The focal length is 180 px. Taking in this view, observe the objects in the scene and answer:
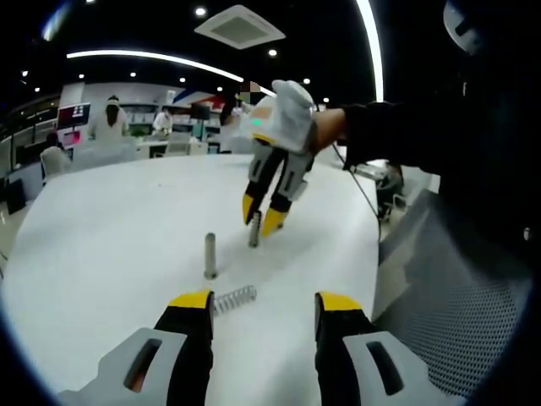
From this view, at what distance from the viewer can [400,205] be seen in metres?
3.08

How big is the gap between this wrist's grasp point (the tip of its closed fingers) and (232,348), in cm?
7.7

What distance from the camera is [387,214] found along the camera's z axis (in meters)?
3.08

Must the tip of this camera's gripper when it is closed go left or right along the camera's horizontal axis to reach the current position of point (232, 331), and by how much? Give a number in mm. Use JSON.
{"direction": "left", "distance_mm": 40}

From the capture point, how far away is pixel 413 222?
26.3 cm

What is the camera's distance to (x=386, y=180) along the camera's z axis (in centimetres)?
295.6

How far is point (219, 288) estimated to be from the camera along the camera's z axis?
0.19m

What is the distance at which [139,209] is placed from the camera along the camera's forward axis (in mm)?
322

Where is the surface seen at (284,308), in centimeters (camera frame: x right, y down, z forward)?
(1.6, 11.1, 17.9)

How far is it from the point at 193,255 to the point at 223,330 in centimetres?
12.3

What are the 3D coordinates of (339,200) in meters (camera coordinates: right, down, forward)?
(0.262, -0.030, 0.639)

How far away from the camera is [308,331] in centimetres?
15.1

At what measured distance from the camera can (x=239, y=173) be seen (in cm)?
79.2

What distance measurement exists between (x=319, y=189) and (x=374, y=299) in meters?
0.60

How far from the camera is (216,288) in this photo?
188 mm

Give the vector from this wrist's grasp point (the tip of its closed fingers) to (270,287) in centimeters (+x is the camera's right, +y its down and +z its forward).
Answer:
(-0.2, 3.8, 9.2)

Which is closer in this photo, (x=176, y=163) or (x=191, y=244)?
(x=191, y=244)

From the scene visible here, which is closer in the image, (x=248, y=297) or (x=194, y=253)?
(x=248, y=297)

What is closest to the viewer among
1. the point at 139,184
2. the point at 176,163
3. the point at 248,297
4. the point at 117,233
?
the point at 248,297

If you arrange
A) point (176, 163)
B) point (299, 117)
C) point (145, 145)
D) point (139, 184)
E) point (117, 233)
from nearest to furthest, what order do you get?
point (299, 117) < point (117, 233) < point (139, 184) < point (176, 163) < point (145, 145)

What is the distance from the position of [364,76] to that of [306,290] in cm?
399.2

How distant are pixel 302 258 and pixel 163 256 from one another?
210 millimetres

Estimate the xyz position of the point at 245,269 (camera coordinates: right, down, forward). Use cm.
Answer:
(-3.3, 8.1, 23.1)

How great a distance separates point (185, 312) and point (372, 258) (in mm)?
332

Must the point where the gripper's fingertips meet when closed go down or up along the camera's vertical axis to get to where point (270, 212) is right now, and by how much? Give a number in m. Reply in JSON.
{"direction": "up", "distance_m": 0.053}

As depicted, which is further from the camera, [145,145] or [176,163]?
[145,145]

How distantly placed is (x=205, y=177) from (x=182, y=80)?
15.020 ft
